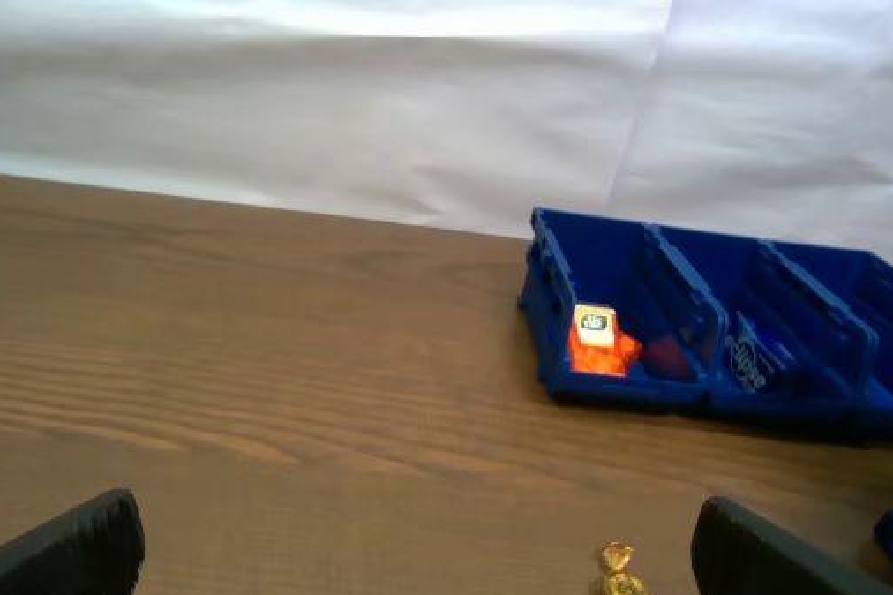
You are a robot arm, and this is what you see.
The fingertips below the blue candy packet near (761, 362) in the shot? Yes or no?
Yes.
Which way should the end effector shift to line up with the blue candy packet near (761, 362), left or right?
I'd say right.
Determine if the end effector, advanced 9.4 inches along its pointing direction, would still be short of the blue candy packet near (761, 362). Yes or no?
Yes.
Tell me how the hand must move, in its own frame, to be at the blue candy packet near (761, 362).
Shift 9.5 inches right, 5.5 inches down and 11.9 inches forward.
